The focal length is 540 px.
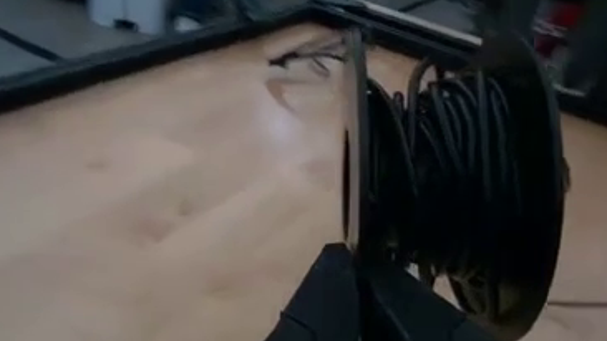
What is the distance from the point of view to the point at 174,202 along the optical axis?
0.32m

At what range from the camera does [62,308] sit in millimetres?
239

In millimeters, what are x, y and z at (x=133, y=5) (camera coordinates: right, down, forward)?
(-846, -820, 2692)

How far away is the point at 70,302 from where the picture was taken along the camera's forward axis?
0.797ft

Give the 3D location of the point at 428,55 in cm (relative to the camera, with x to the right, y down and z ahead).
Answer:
(14.6, -13.4, 62.5)

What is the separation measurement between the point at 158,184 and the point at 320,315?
0.28m

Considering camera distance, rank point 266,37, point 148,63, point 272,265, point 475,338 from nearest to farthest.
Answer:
1. point 475,338
2. point 272,265
3. point 148,63
4. point 266,37

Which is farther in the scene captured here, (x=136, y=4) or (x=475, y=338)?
(x=136, y=4)

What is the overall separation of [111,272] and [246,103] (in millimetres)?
222

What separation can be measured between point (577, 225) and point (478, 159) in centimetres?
30.7

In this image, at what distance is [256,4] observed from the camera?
0.60 m

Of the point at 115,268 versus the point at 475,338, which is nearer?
the point at 475,338

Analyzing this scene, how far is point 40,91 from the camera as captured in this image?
392 millimetres

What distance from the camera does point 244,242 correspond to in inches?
11.82

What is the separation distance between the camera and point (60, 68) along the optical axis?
41.1 cm

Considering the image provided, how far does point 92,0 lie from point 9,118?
103.65 inches

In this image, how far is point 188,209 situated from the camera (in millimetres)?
317

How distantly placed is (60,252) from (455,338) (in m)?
0.25

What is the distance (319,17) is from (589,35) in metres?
0.53

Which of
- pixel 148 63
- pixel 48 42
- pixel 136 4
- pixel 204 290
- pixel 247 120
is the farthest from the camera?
pixel 136 4

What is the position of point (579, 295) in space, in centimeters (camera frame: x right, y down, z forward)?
(16.3, 7.4, 31.1)

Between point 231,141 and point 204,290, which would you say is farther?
point 231,141

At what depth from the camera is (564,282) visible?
320 millimetres
